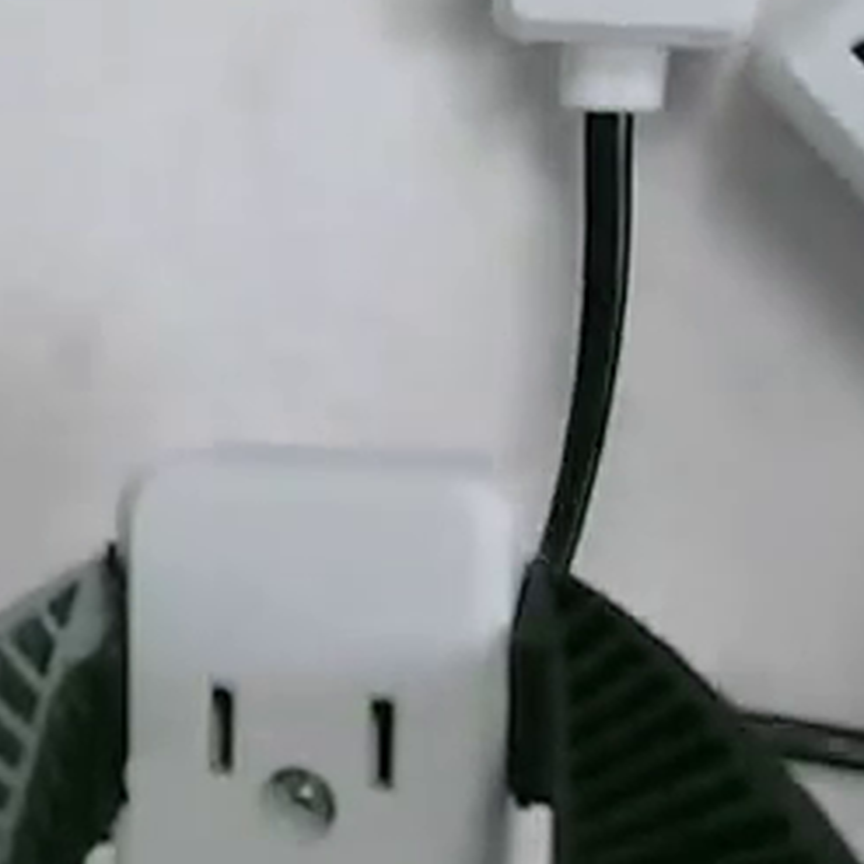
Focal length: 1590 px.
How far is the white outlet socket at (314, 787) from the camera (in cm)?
12.1
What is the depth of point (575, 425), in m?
0.172
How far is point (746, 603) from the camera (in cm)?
17.6
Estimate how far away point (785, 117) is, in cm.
16.3
